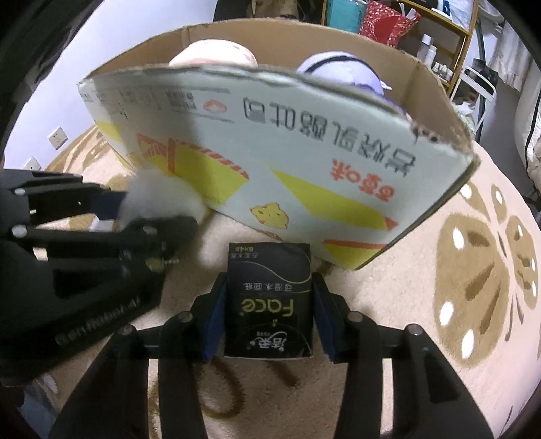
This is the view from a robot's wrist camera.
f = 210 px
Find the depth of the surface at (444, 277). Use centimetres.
12.8

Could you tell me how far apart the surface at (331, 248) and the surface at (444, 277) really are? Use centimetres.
11.9

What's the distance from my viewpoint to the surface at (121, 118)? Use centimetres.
9.3

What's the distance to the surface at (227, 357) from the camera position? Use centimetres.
10.8

